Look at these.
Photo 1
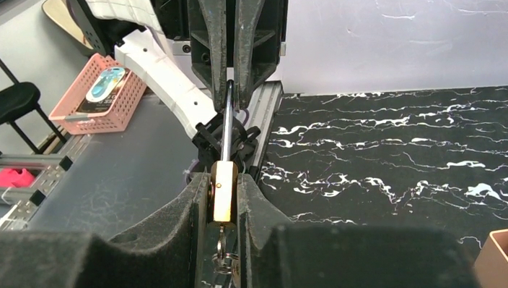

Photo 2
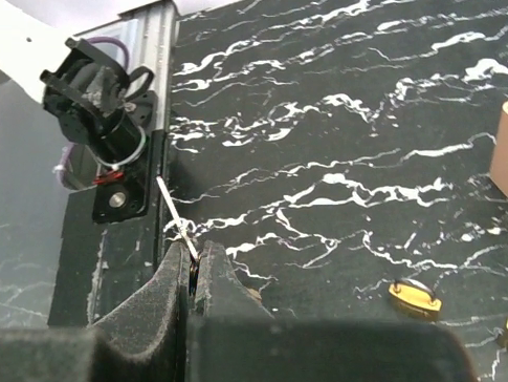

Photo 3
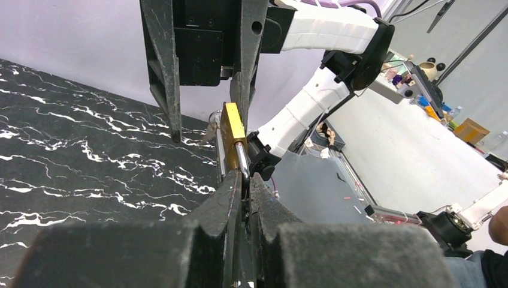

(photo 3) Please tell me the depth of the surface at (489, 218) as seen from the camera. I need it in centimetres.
84.5 cm
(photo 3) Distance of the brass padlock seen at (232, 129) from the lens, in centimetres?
15.1 cm
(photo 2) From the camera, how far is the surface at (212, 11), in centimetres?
68.8 cm
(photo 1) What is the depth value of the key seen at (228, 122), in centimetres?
15.4 cm
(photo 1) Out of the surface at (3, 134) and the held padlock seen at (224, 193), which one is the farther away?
The surface at (3, 134)
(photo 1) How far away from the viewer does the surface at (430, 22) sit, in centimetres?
62.3 cm
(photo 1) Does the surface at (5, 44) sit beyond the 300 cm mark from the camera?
No
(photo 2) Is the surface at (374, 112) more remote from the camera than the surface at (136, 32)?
No
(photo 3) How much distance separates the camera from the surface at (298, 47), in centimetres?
36.1 cm
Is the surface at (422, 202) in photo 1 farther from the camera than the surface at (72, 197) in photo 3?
Yes
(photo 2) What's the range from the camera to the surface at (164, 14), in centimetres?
71.9 cm
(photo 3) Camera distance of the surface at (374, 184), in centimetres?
261.9 cm
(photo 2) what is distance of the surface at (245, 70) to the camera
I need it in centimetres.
58.9 cm
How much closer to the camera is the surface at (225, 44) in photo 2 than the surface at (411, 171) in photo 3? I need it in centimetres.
170.8 cm
